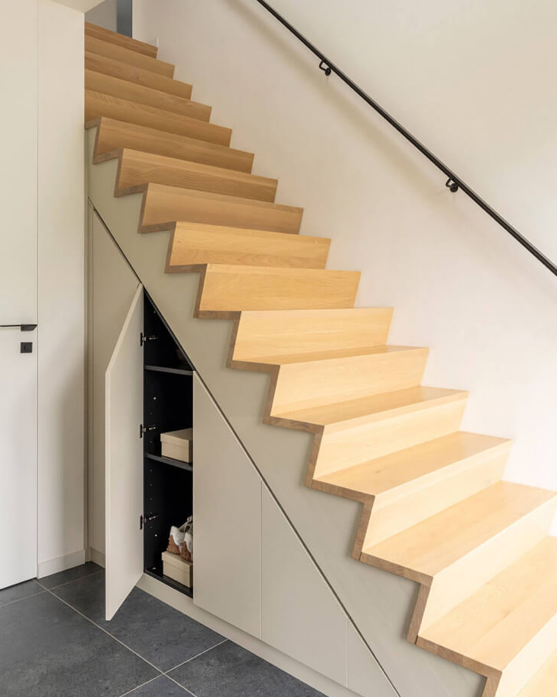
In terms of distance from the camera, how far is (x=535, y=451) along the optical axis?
90.0 inches

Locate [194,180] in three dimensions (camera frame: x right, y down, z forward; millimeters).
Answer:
(-369, -742, 2846)

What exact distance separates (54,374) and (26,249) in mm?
511

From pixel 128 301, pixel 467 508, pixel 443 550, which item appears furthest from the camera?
pixel 128 301

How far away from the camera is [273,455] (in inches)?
77.5

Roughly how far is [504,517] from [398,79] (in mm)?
1829

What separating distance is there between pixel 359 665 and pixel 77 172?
215cm

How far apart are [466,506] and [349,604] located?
55 centimetres

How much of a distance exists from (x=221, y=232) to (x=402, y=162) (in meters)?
0.83

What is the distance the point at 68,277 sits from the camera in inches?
106

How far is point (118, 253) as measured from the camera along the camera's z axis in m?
2.60

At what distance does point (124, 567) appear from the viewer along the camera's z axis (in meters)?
2.35

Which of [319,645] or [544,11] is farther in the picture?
[544,11]

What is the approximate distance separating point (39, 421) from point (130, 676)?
109 cm

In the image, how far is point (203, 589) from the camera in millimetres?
2272

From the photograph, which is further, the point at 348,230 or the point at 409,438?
the point at 348,230

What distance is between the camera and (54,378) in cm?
268

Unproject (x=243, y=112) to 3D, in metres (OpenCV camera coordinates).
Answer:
(-0.18, -1.24, 3.36)

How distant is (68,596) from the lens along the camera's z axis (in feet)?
8.24

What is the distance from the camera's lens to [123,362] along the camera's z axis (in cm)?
233

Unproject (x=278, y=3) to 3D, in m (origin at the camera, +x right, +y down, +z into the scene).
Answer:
(0.00, -1.72, 3.19)

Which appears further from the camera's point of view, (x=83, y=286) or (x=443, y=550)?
(x=83, y=286)

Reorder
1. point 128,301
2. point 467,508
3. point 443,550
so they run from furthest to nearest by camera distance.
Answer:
point 128,301 → point 467,508 → point 443,550
